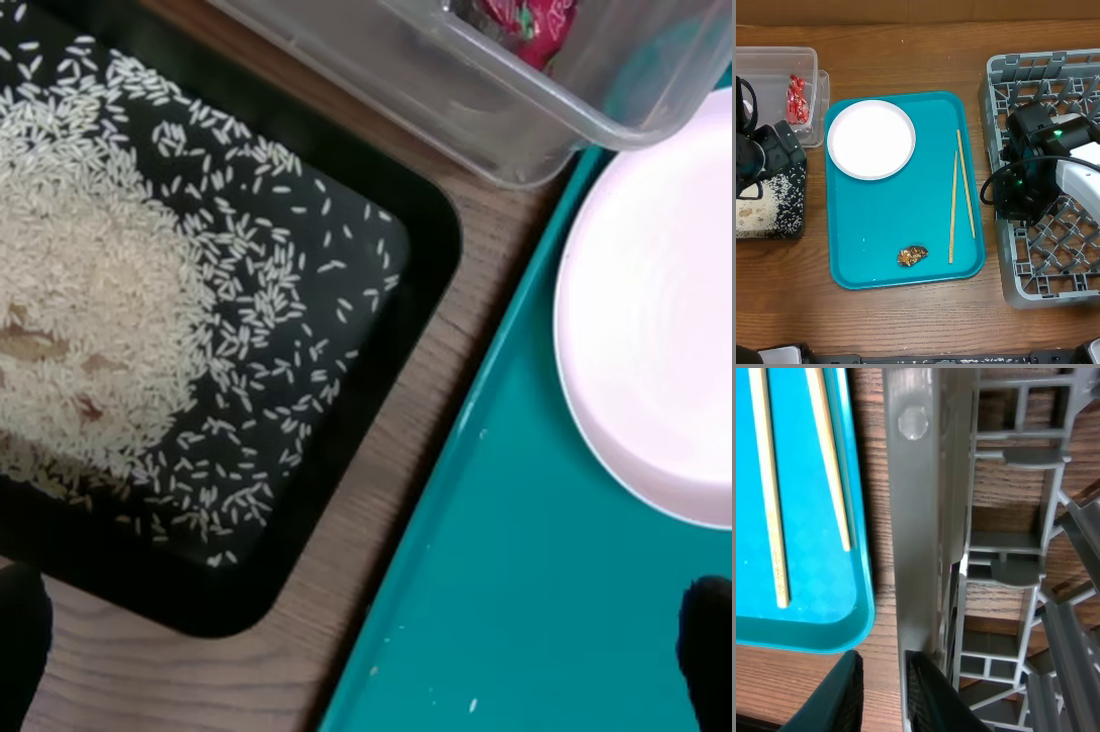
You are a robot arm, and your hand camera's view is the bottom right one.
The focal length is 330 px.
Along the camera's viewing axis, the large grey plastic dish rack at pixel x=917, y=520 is 0.073 m out.
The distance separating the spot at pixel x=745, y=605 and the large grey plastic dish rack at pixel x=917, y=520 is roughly 0.203 m.
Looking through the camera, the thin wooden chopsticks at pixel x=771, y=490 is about 0.171 m away.
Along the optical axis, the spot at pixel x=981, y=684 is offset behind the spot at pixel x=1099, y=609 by 0.035 m.
